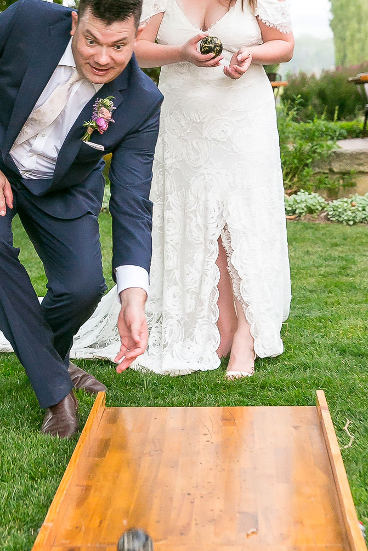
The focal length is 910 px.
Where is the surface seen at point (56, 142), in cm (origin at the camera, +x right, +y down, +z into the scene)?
(-52, -55, 369)

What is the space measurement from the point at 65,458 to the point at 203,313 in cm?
143

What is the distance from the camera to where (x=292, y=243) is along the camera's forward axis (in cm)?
809

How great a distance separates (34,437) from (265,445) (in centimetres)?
94

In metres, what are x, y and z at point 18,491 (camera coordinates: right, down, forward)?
(-0.57, 0.75, 3.15)

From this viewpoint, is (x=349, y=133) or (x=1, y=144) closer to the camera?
(x=1, y=144)

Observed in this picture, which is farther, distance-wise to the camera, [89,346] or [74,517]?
[89,346]

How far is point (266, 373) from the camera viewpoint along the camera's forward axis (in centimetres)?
449

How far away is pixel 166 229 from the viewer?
4.71m

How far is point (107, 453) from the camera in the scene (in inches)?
130

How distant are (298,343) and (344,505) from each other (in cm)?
229

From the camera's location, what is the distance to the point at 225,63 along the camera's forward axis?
179 inches

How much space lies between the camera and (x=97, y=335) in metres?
4.99

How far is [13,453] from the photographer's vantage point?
11.4 ft

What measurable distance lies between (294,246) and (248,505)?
5250 mm

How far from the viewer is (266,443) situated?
3.38 m

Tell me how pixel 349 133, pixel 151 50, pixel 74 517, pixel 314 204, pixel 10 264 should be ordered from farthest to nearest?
pixel 349 133, pixel 314 204, pixel 151 50, pixel 10 264, pixel 74 517

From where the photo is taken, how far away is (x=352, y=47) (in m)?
29.1

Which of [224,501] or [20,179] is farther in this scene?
[20,179]

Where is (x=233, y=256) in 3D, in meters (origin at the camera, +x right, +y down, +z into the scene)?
(0.25, -0.10, 4.63)

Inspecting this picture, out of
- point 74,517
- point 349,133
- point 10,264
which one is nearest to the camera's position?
point 74,517

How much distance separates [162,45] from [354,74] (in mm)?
17096

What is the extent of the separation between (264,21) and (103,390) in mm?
2009
